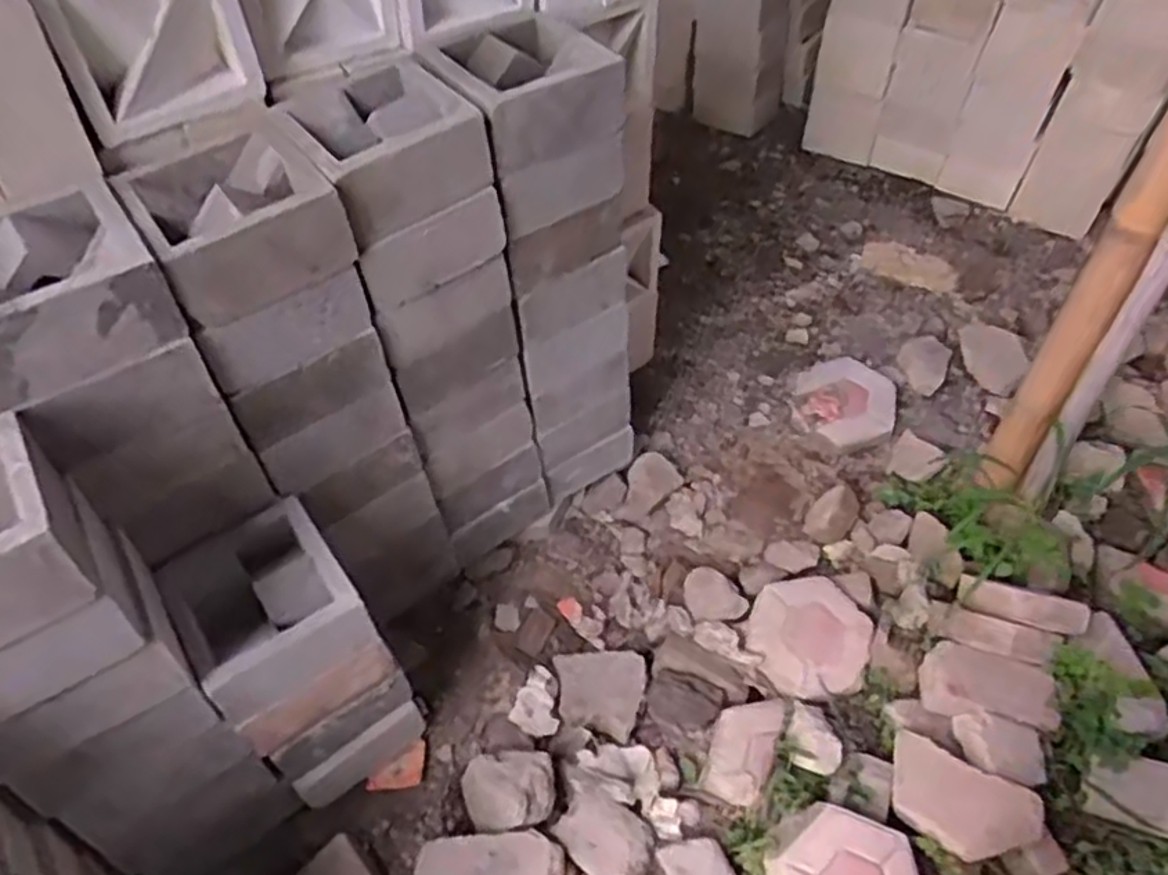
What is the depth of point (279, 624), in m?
1.027
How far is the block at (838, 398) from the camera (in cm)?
178.4
